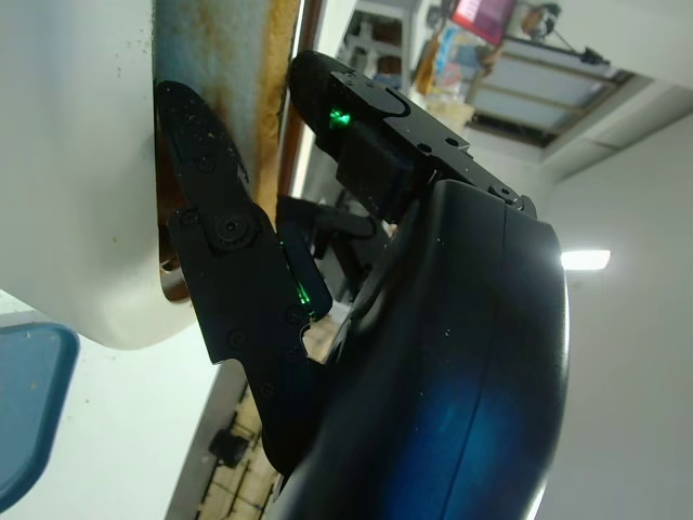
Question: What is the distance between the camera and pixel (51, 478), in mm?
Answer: 293 mm.

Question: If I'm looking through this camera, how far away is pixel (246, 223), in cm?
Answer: 7.7 cm.

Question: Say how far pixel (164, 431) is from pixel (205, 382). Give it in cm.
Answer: 8.9 cm.

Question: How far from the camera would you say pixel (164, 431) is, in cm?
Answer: 46.4 cm.

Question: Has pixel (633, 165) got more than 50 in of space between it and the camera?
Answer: Yes.

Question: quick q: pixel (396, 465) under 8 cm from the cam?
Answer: Yes.

